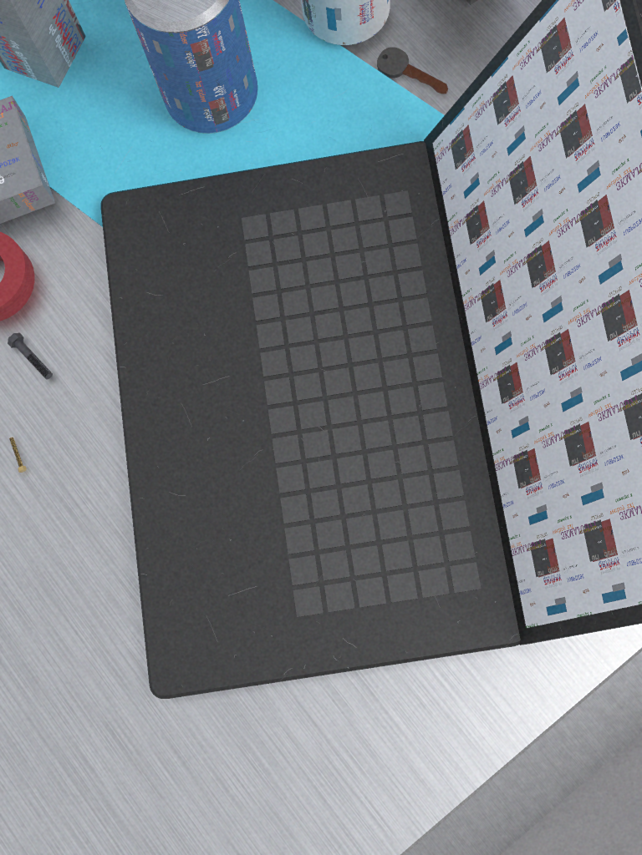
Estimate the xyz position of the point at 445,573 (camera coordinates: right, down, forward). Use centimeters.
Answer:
(7.5, 8.7, 61.8)

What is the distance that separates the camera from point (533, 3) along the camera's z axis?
2.371 feet

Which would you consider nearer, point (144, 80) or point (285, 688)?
point (285, 688)

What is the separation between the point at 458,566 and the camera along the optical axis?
0.617 metres

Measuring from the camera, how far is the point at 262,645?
61.4 centimetres

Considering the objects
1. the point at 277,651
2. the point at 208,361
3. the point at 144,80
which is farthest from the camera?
the point at 144,80

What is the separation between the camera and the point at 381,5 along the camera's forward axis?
69.3cm

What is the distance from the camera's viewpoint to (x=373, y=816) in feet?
1.969

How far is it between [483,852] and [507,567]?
2.380 ft

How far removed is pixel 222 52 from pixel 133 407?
0.226 metres

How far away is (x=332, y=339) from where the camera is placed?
658 millimetres

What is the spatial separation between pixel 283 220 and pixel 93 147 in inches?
5.91

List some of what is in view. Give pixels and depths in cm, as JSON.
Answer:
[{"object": "laptop", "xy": [394, 381], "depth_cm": 64.7}, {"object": "key", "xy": [402, 66], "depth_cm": 71.3}]

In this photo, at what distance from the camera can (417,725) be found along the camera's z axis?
0.611 meters

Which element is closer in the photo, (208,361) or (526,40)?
(526,40)

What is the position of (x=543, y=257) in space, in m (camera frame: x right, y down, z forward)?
(0.123, -0.094, 0.568)

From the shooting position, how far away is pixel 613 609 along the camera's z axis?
52.6 cm

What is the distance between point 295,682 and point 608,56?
389 millimetres
